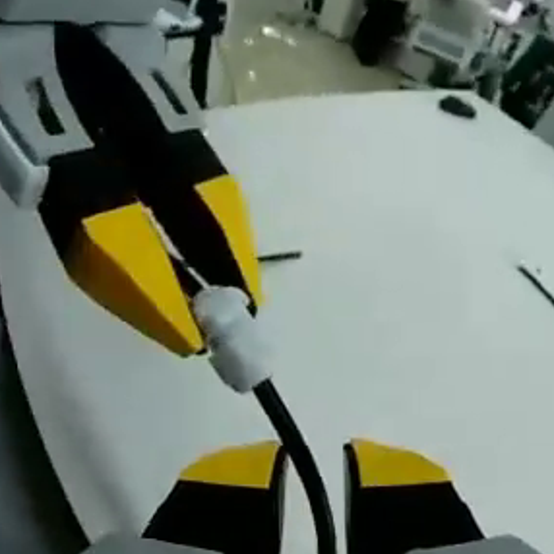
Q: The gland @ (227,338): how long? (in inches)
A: approx. 1.3 inches
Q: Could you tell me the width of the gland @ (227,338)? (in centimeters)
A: approx. 1.7 centimeters
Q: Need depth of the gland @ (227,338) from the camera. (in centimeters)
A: approx. 11.8 centimeters
